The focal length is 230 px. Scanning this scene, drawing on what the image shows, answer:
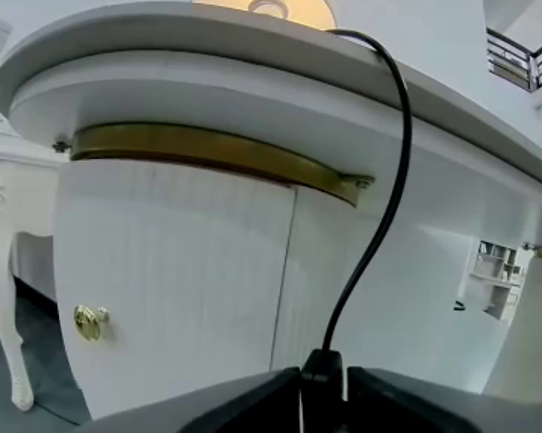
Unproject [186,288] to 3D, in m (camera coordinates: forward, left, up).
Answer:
(0.151, 0.059, -0.047)

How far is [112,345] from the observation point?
146 millimetres

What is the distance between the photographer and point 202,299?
6.02 inches

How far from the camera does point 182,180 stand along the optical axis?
151mm

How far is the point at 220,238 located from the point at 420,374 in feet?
2.76

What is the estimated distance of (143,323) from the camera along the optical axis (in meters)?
0.15

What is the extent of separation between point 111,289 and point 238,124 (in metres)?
0.14

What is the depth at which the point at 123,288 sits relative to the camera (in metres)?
0.15

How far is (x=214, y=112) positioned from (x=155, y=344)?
160 millimetres

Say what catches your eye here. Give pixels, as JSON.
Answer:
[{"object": "white counter", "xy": [133, 43]}]

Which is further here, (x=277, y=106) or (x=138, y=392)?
(x=138, y=392)

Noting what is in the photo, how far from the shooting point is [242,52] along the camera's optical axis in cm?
9.5

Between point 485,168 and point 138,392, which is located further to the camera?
point 138,392

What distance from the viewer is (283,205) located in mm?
172

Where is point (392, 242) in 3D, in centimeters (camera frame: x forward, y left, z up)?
(58.7, -34.4, -6.8)

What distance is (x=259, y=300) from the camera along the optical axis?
167mm

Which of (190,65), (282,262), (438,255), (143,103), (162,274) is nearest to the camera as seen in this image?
(190,65)

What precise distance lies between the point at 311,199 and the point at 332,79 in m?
0.10
